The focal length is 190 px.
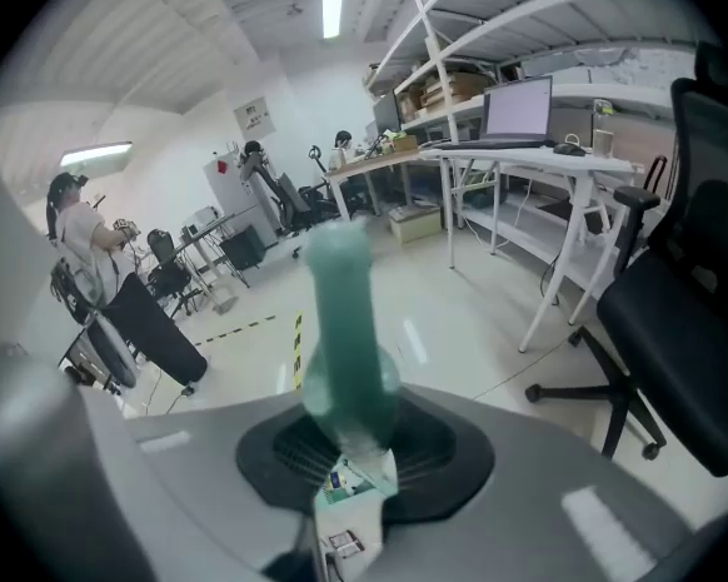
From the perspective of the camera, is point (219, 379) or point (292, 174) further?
point (292, 174)

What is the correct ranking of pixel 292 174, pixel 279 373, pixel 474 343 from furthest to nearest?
pixel 292 174
pixel 279 373
pixel 474 343

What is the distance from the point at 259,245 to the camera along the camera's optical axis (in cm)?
256.8

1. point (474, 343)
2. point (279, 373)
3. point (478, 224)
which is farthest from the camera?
point (478, 224)

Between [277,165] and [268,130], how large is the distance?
1.829ft

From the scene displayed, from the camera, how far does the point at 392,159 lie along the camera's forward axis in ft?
3.93

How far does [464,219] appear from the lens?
5.333ft

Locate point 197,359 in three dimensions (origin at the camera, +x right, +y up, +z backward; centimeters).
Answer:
(-122.6, -49.7, -109.2)

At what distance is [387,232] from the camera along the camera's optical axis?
199.0 centimetres

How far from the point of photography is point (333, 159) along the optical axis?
222.9 cm

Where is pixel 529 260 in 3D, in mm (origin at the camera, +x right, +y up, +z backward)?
(1152, 215, -1060)

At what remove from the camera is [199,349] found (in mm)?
1386

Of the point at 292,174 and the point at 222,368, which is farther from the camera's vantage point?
the point at 292,174

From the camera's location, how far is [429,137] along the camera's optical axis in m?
1.79

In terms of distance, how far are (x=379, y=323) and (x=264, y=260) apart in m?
2.11

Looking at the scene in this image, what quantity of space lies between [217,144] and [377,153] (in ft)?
8.49

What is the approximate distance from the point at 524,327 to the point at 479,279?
421 millimetres

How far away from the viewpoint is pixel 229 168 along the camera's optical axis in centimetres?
206.6

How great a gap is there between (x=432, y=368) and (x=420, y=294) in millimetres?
494

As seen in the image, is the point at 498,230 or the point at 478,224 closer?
the point at 498,230

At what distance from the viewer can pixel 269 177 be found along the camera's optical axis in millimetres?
1475

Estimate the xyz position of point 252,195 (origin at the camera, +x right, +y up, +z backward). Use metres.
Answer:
(-1.615, 1.370, -2.365)

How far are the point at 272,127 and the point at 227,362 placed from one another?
10.164 feet
